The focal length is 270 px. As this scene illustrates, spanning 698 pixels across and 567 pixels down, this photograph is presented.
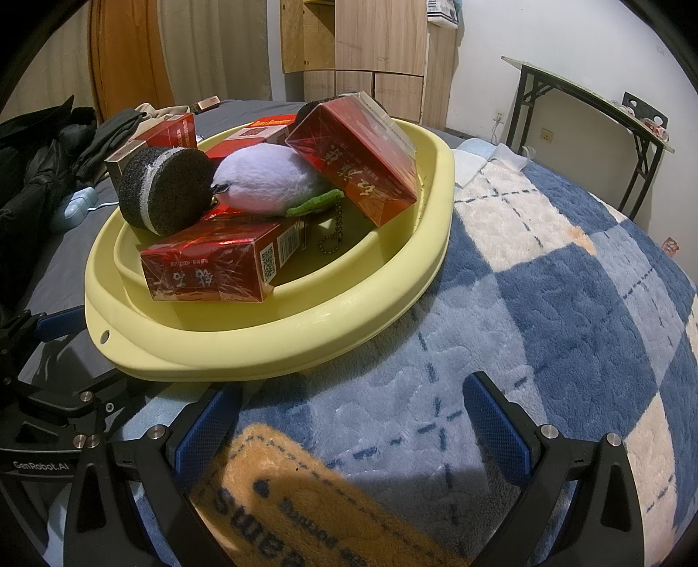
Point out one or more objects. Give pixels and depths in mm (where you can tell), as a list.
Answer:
- purple plush (266, 179): 99 mm
- folding table (611, 114)
- pale yellow tub (271, 345): 75 mm

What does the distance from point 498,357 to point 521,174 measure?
0.163 m

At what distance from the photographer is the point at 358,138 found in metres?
0.088

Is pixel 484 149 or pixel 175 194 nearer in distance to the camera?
pixel 175 194

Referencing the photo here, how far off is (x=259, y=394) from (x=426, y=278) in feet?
0.242

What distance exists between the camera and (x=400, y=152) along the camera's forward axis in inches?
4.34

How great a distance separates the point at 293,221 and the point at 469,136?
6.783 ft

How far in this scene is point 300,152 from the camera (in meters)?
0.095

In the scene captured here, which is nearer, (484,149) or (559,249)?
(559,249)

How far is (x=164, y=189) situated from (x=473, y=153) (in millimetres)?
231

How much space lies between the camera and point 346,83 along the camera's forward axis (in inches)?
56.70

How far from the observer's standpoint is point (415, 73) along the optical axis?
1.156 metres

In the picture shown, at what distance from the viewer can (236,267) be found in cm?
8.3

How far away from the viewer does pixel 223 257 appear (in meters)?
0.083

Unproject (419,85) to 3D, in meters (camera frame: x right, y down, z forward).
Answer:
(0.403, -1.280, 1.206)

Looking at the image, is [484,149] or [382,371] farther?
[484,149]

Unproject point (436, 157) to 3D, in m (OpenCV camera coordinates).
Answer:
(0.047, -0.080, 0.132)

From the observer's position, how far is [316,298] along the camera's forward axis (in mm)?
98
